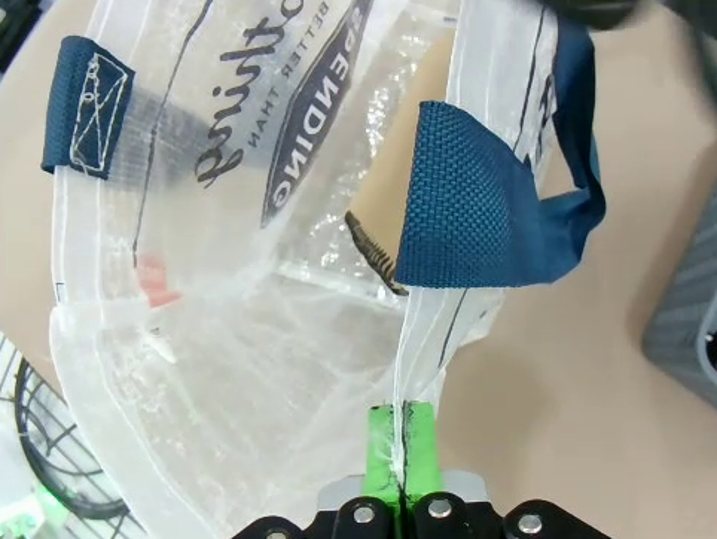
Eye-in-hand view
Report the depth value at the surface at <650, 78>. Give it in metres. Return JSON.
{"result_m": 0.387}
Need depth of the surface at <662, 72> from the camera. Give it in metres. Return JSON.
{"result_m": 0.386}
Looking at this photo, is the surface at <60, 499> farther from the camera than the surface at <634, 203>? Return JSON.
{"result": true}
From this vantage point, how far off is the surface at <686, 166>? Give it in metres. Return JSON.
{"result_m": 0.375}
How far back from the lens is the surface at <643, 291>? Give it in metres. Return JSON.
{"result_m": 0.371}
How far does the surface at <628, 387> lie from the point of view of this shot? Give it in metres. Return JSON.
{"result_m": 0.363}
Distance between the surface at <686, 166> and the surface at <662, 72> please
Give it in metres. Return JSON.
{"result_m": 0.085}
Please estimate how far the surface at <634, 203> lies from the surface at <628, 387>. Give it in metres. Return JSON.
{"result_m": 0.143}
